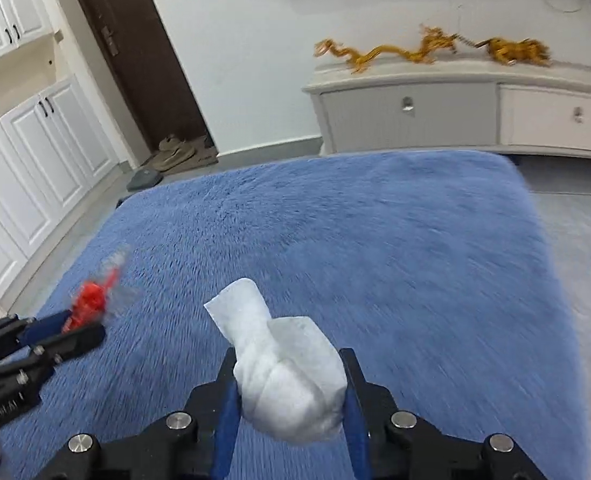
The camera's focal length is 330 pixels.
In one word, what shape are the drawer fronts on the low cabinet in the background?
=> Rectangular
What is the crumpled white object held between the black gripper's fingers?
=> It looks like a crumpled piece of white tissue or thin wrapping.
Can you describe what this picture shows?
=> A black gripper holds something white and crumpled over a blue-covered surface, with a red item to the left and cabinets, shoes and golden dragon-like ornaments in the background.
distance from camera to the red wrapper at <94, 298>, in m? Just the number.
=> 0.19
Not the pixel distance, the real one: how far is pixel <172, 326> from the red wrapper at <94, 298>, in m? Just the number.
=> 0.09
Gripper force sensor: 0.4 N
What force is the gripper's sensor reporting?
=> The gripper's force sensor reports 0.4 N.
